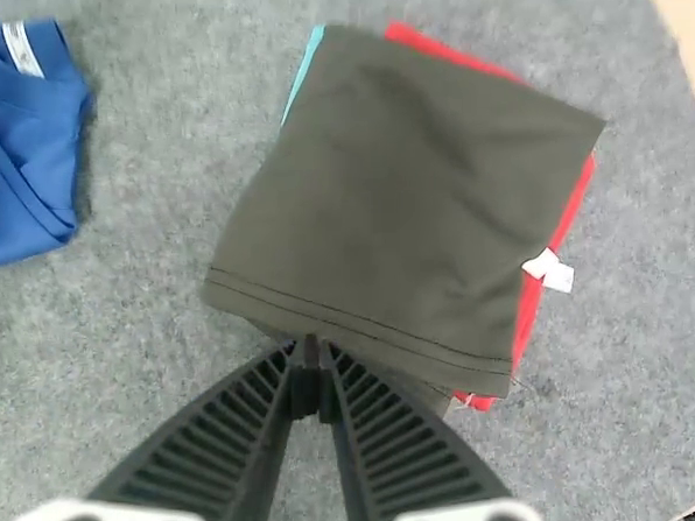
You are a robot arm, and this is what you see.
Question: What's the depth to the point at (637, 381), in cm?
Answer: 33.9cm or so.

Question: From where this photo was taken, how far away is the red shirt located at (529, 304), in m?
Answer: The camera is 0.274m from the red shirt located at (529, 304).

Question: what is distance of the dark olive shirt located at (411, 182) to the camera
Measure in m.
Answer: 0.271m, roughly.

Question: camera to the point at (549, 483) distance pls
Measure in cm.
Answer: Maybe 31.3cm.

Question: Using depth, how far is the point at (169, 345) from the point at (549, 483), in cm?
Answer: Estimated: 23.6cm.

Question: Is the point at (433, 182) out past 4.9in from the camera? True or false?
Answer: true

